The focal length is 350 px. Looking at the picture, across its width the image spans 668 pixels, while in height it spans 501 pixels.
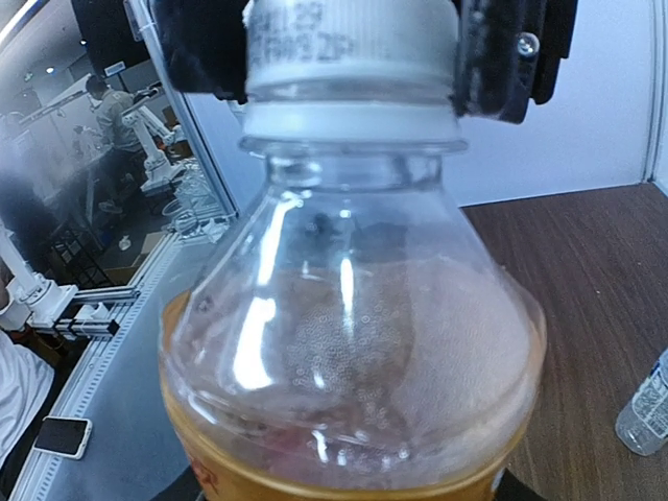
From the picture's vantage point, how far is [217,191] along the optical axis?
2.619 feet

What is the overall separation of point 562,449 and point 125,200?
13.269 ft

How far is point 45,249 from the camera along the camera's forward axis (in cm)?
213.8

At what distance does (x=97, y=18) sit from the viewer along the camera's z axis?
21.74 inches

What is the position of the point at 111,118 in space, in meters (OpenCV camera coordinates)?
(-2.295, -1.308, 2.897)

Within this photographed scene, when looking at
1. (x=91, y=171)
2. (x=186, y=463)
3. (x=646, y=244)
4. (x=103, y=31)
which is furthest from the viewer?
(x=91, y=171)

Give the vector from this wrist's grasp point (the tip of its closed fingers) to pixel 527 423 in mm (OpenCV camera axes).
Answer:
(211, 143, 236)

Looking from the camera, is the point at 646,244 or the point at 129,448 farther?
the point at 646,244

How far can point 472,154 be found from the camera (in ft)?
2.166

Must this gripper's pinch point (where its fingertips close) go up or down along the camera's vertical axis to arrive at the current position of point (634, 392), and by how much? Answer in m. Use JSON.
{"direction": "down", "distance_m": 0.118}

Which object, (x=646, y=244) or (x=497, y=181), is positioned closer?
(x=646, y=244)

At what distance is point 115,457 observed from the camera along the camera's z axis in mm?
410

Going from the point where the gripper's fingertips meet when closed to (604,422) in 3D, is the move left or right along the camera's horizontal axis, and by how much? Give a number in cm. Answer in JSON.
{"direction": "right", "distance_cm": 29.9}

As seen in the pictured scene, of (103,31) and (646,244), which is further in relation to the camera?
(103,31)

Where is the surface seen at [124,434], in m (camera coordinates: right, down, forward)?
(-0.345, 0.300, 0.444)

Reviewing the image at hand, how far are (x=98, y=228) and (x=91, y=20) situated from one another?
9.944ft

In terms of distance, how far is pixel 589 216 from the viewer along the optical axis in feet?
1.807

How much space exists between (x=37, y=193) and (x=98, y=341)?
253.3 cm

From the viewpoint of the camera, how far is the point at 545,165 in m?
0.647

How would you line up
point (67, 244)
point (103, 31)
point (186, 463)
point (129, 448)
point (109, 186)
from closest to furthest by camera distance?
point (186, 463)
point (129, 448)
point (103, 31)
point (67, 244)
point (109, 186)

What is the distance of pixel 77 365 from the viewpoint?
603mm

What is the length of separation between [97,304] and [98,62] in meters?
0.592

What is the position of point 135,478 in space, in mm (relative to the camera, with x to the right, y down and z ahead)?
(-295, 333, 378)

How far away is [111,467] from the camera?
15.61 inches

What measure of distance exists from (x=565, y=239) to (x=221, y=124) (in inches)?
27.80

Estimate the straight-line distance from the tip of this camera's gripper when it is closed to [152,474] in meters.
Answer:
0.472

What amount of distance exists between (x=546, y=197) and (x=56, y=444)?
1056 millimetres
